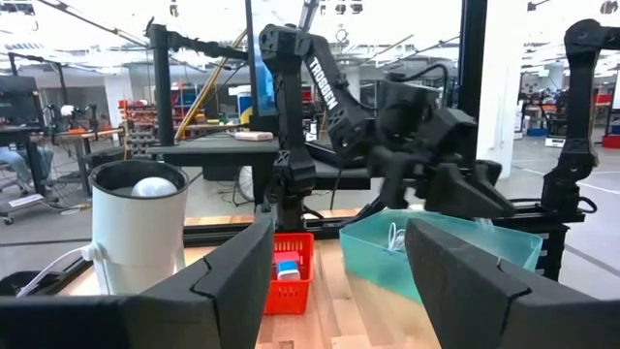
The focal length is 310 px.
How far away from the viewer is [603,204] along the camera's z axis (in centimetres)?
305.8

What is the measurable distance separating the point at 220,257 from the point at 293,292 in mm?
344

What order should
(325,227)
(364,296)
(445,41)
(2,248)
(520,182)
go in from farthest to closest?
1. (445,41)
2. (520,182)
3. (2,248)
4. (325,227)
5. (364,296)

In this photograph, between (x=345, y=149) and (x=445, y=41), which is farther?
(x=445, y=41)

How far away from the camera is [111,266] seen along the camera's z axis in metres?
0.368

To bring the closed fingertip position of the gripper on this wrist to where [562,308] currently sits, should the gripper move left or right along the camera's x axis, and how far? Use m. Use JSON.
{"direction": "right", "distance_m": 0.029}

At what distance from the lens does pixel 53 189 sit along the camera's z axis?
366.9 centimetres

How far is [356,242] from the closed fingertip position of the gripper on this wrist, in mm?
380

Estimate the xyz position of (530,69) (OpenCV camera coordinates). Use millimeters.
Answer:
(2963, -1468, 4226)

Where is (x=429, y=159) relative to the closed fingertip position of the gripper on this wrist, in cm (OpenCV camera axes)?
(12.5, -4.0, 25.3)

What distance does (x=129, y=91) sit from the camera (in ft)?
13.945

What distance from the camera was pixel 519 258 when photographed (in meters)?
0.474

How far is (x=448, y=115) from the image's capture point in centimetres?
37.0

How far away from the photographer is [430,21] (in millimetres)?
3763

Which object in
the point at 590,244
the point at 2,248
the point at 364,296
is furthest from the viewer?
the point at 2,248

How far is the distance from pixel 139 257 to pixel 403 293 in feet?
1.132

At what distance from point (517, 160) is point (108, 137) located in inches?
214.77

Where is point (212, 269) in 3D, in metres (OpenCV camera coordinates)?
(-0.022, 0.020, 0.068)

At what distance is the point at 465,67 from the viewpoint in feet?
1.901

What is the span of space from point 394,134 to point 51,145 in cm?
446.3

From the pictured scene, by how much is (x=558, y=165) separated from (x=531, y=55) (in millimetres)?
4464

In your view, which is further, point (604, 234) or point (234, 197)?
point (234, 197)

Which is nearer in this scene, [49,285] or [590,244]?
[49,285]

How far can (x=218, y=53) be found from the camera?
3.724 ft

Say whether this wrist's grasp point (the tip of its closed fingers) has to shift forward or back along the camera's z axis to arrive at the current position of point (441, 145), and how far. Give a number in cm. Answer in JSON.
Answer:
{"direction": "forward", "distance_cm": 27.0}

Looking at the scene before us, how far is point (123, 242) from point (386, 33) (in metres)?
4.054

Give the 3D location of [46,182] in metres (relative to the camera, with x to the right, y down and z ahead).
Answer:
(-2.984, 0.061, 3.471)
